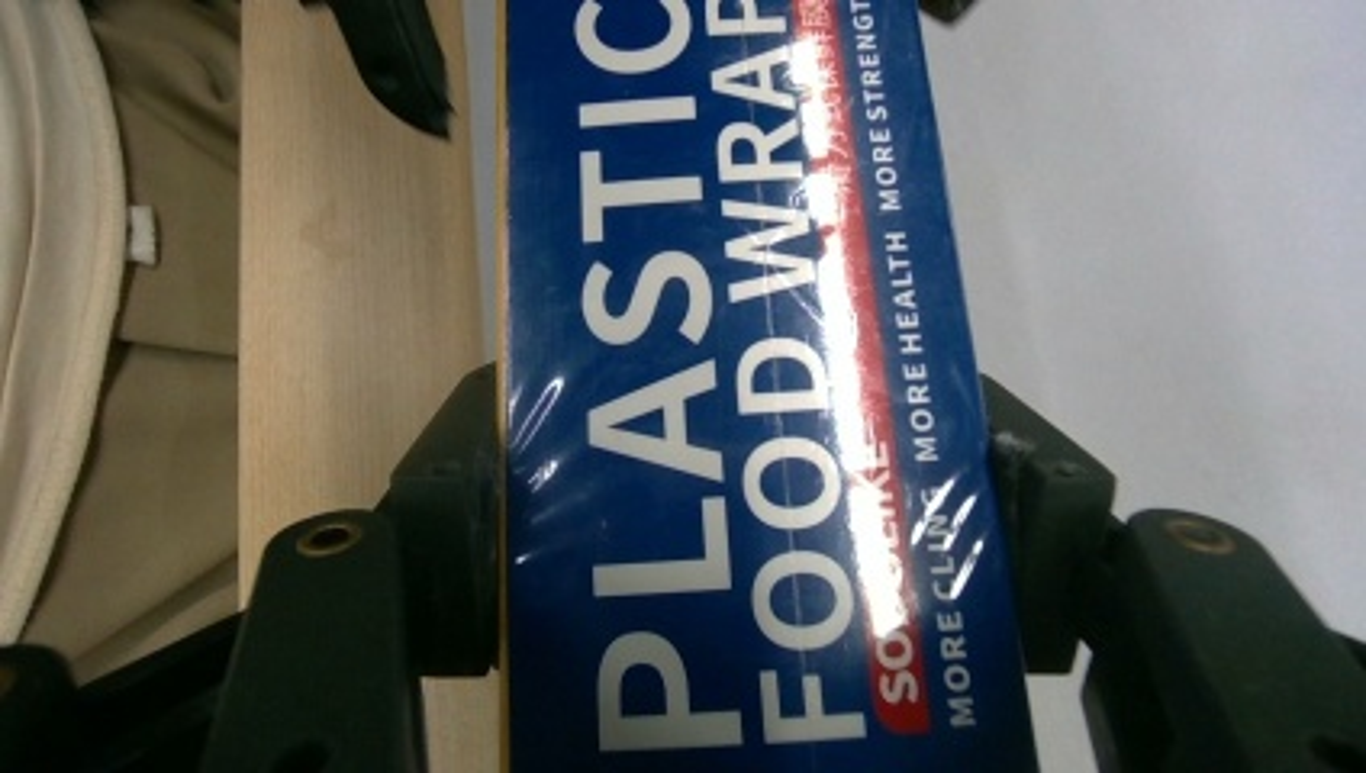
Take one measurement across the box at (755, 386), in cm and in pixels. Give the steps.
Actual size ≈ 4.7 cm
Endpoints: (504, 386), (977, 386)
Apparent size = 977 - 504 = 473 px
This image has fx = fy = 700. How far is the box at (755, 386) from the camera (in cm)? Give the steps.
Distance = focal length · actual size / apparent size = 700 · 4.7 / 473 = 7.0 cm
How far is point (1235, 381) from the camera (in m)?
0.179
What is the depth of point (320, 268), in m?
0.201
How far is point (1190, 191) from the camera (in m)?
0.193
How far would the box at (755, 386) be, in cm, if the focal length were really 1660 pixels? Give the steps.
Distance = focal length · actual size / apparent size = 1660 · 4.7 / 473 = 16.5 cm
